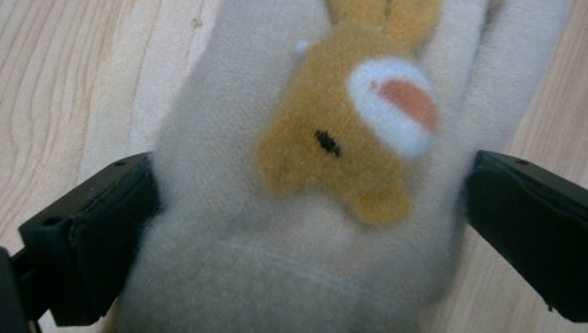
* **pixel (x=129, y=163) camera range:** 0.080 metres
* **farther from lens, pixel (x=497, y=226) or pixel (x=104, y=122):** pixel (x=104, y=122)
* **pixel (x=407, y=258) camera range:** 0.068 metres
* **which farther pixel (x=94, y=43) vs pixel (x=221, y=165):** pixel (x=94, y=43)
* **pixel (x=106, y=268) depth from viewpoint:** 0.061 metres
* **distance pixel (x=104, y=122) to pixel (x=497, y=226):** 0.128 metres
